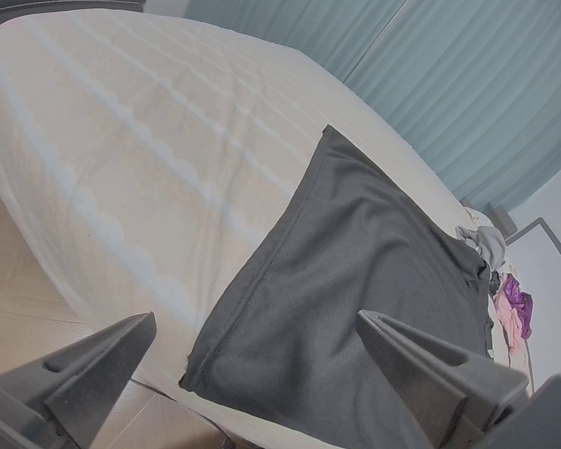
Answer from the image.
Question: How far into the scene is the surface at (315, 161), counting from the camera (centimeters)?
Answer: 29.7 cm from the camera.

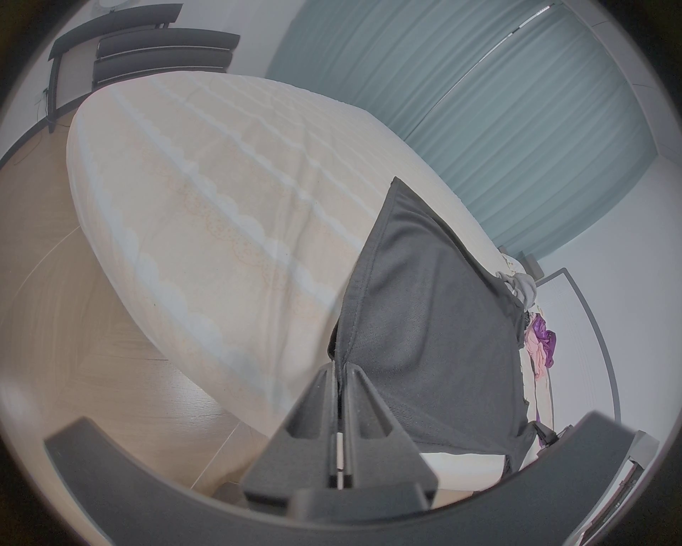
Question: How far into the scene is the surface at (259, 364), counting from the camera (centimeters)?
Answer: 10.0 cm from the camera.

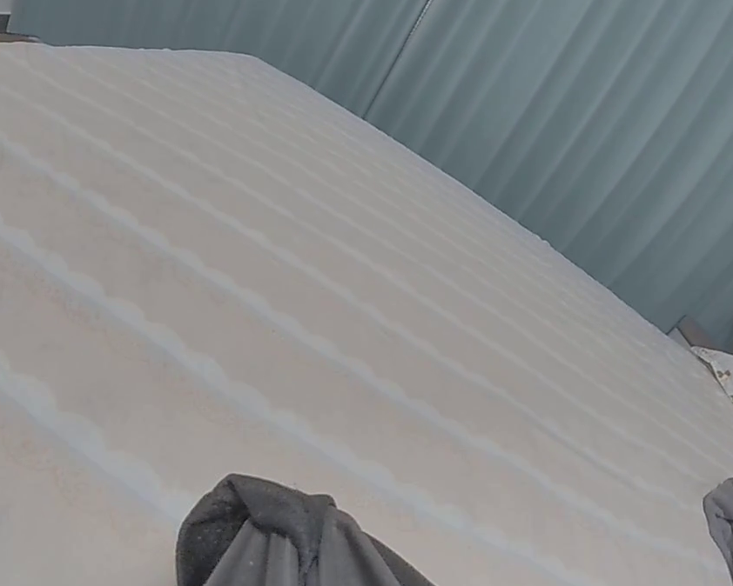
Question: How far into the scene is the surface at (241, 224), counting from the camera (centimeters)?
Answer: 38.0 cm from the camera.

